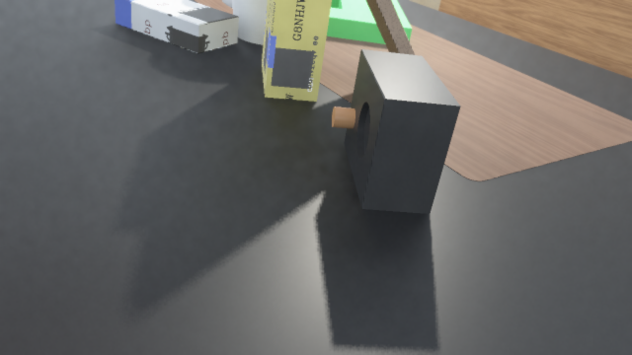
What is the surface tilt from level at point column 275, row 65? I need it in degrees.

90°

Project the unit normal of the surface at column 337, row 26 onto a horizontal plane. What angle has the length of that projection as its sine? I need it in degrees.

90°

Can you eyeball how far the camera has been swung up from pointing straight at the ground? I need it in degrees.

61°

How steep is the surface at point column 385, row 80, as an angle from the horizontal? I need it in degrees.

0°

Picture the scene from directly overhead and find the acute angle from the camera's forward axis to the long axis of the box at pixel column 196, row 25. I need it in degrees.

62°

